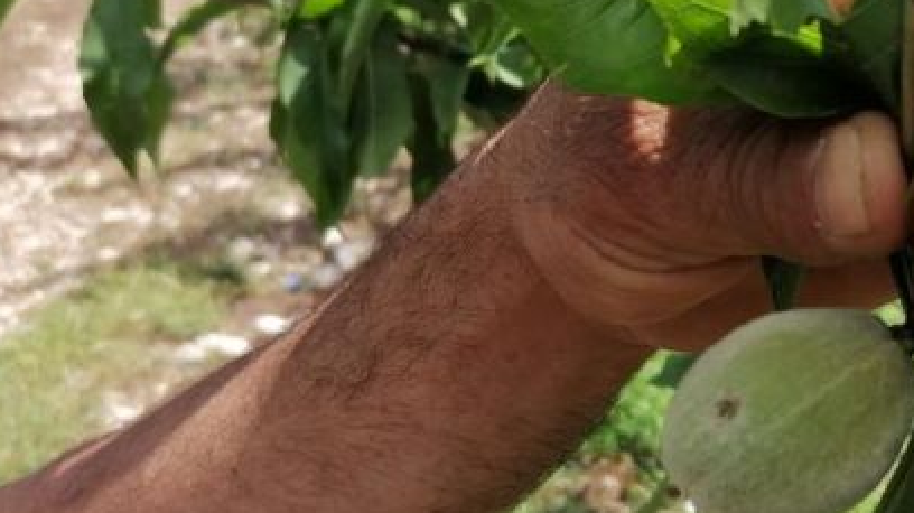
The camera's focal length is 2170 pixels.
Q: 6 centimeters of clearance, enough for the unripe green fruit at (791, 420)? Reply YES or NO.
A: YES
